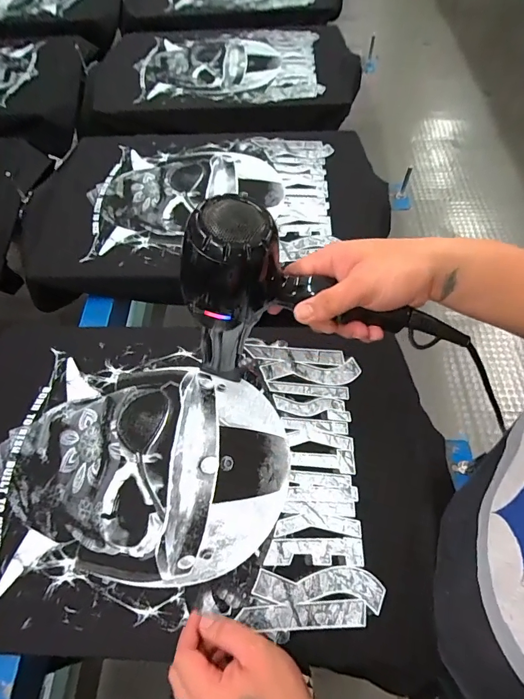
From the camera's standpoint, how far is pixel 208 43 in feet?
3.518

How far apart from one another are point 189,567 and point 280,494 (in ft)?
0.425

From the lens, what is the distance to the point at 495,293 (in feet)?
1.134

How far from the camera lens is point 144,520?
0.474 meters

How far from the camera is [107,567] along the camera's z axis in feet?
1.481

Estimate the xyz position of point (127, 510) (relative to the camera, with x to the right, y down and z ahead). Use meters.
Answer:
(-0.162, 0.195, 0.481)

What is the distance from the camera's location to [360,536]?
45.7 cm

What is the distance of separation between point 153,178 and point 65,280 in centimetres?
28.3

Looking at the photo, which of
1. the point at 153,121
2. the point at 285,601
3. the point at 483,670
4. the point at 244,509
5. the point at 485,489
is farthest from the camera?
the point at 153,121

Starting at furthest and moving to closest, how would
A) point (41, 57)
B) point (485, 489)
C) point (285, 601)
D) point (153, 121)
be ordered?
point (41, 57), point (153, 121), point (285, 601), point (485, 489)

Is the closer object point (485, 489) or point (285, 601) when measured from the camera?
point (485, 489)

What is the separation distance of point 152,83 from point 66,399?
2.769 ft

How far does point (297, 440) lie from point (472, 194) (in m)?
2.069

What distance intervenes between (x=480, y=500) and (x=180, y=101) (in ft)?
3.280

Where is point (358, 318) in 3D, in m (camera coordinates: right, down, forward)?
(0.090, -0.029, 0.369)

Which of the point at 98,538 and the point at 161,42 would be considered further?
the point at 161,42

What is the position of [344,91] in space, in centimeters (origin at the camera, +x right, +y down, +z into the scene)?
(23.7, -74.1, 114.3)

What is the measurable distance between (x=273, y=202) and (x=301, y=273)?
1.397 ft

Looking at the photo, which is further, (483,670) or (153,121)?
(153,121)

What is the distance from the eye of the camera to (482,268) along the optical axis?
337 millimetres

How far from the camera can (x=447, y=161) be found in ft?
7.012

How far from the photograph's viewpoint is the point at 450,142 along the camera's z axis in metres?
2.232

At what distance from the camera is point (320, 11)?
123.0 cm
